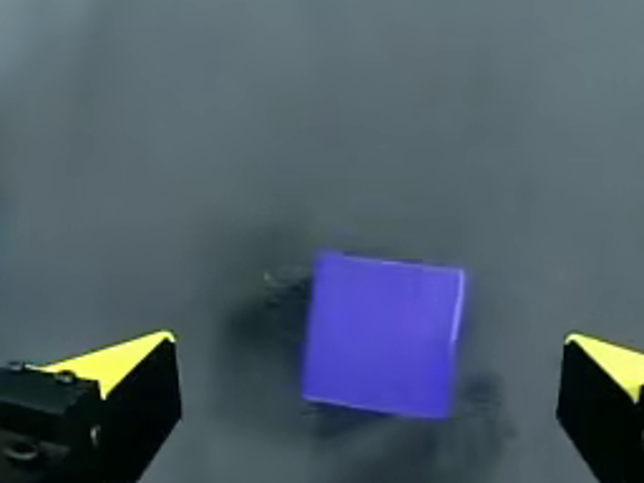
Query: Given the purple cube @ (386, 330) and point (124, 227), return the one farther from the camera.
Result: point (124, 227)
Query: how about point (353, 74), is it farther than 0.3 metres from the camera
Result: nope
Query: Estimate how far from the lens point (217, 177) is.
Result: ~0.146 metres
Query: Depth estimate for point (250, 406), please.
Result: ~0.137 metres
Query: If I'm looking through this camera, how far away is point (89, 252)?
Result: ~0.150 metres
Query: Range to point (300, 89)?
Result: ~0.144 metres
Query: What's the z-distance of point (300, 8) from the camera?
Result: ~0.148 metres
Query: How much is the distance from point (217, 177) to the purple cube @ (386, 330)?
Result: ~0.069 metres
